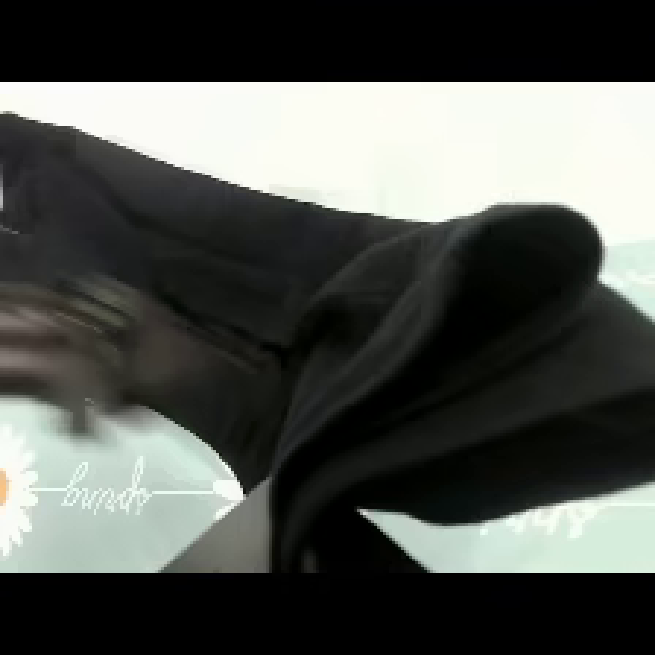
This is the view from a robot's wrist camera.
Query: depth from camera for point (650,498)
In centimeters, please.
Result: 34.0 cm
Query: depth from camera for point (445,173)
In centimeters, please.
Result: 40.5 cm
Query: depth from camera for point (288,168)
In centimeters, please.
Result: 46.5 cm
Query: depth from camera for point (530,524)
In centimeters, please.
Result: 37.0 cm
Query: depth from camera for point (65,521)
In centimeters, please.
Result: 56.8 cm
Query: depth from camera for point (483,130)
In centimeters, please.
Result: 39.3 cm
